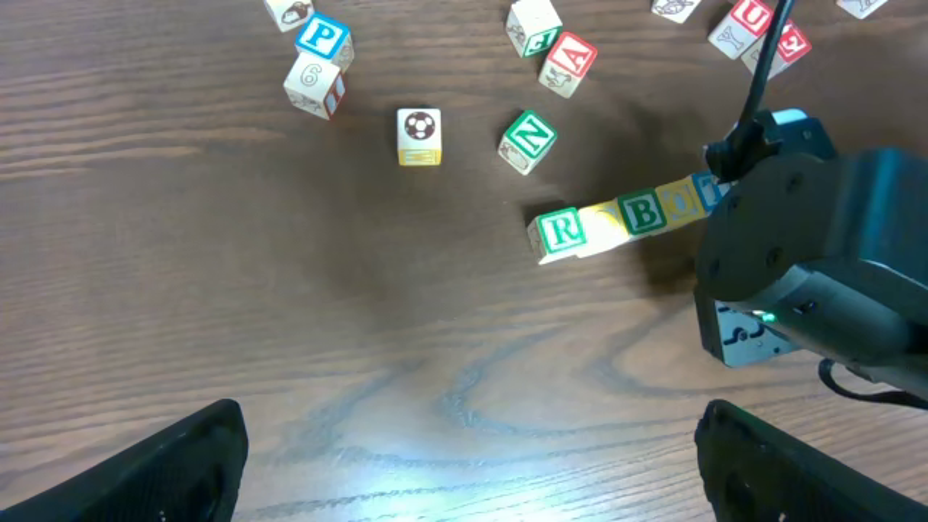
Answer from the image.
Can you confirm the jaws are lined up with the ball block located at [418, 134] to within 0.78 in?
no
Project the fingertip-to-ball block located at [418, 134] vector onto the approach axis: how long is it? No need to be exact.
10 in
